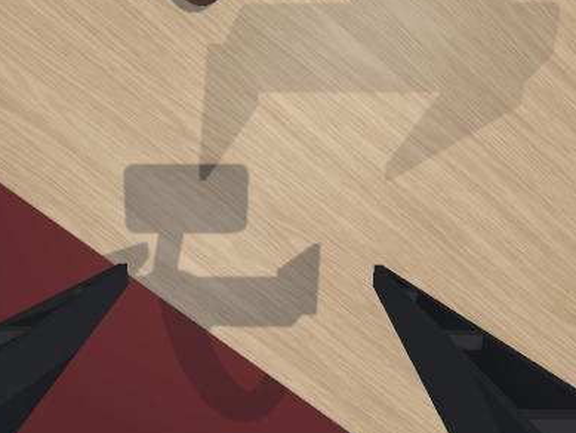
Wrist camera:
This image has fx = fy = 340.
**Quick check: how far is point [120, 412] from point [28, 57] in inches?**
61 inches

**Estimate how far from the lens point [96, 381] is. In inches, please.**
52 inches

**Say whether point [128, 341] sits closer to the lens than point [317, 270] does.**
nope

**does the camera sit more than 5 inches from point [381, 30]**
yep

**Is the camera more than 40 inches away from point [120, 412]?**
yep

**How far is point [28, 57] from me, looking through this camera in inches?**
8 inches

